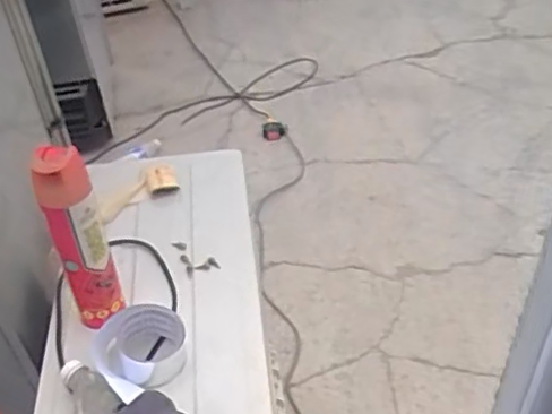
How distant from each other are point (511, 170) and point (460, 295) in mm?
717

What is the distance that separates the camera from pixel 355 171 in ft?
8.041

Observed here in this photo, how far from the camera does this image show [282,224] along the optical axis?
2169 millimetres

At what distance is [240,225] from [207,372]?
0.934ft

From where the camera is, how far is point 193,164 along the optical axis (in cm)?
126.2

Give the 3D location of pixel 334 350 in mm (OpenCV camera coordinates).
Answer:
(156, 382, 1796)

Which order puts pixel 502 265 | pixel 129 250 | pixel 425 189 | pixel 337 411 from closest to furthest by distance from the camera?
pixel 129 250, pixel 337 411, pixel 502 265, pixel 425 189

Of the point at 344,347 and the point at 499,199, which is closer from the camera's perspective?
the point at 344,347

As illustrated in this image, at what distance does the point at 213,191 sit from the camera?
1.200 metres

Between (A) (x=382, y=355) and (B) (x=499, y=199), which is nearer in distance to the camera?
(A) (x=382, y=355)

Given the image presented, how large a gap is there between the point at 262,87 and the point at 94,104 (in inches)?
26.98

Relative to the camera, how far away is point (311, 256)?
205.2 cm

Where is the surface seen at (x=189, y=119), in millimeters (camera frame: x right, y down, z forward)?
(-362, -367, 2830)

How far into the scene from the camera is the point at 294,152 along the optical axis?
2.542m

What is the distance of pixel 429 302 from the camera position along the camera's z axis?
193.8 cm

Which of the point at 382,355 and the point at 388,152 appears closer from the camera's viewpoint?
the point at 382,355

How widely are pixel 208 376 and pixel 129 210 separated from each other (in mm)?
414

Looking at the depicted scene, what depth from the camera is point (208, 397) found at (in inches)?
34.82

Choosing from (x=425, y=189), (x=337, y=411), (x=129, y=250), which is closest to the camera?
(x=129, y=250)

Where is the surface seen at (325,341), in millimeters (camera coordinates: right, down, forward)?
(133, 361, 1815)

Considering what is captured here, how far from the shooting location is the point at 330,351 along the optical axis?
179.9 centimetres

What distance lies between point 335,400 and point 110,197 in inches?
31.85

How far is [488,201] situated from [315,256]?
0.625 metres
